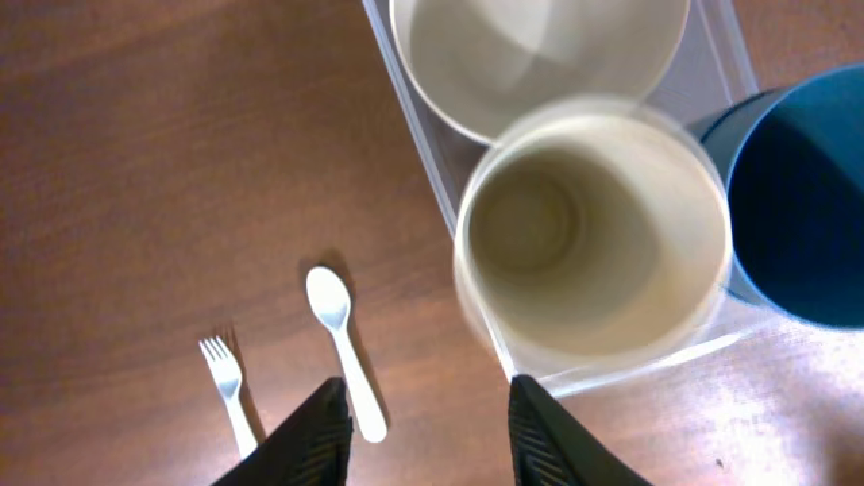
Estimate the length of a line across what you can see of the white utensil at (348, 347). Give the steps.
True size: about 15.9 cm
Endpoints: (317, 268), (384, 437)
Size in the image = sqrt((384 - 317)^2 + (437 - 268)^2) = 182 px
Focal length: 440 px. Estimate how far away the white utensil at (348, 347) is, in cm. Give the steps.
Distance = focal length * true size / size in the image = 440 * 15.9 / 182 = 38.4 cm
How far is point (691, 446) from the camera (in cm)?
36.8
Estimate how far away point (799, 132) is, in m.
0.194
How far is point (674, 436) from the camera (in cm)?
36.9
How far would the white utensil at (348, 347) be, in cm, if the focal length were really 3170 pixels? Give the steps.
Distance = focal length * true size / size in the image = 3170 * 15.9 / 182 = 276.9 cm
